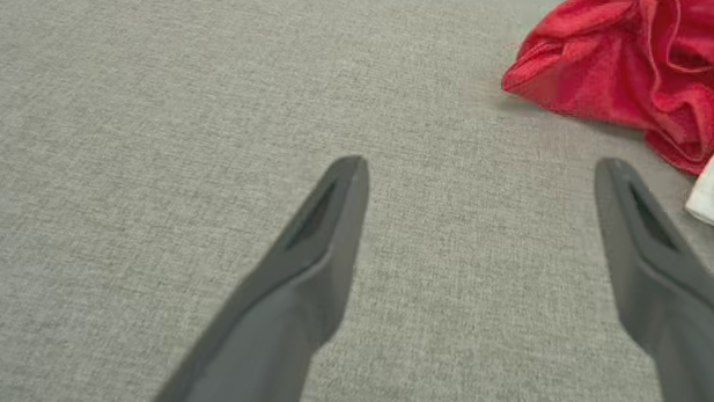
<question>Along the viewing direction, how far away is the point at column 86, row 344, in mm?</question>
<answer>Around 180 mm.</answer>
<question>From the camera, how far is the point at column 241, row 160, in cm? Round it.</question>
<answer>Around 23 cm.</answer>
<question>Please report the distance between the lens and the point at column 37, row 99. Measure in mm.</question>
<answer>Around 249 mm.</answer>
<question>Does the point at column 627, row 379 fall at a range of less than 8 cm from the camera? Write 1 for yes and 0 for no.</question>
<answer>0</answer>
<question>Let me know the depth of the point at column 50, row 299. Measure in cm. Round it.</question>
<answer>Around 19 cm.</answer>
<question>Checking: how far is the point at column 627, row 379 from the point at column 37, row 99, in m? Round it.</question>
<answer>Around 0.25 m.</answer>
